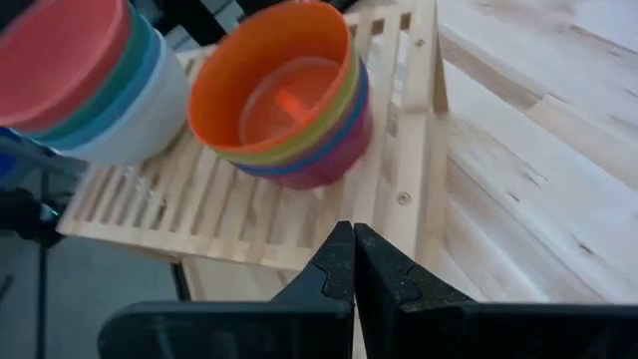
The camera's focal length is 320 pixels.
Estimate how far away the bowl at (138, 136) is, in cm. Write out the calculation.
Physical span ≈ 12.0 cm
Edge pixels: (101, 161), (180, 65)
Span in the image = √((180 - 101)² + (161 - 65)²) = 124 px
Depth = focal length × physical span / span in the image = 320 × 12.0 / 124 = 31.0 cm
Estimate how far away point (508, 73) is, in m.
0.425
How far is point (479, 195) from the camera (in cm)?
37.3
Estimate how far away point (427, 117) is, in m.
0.246
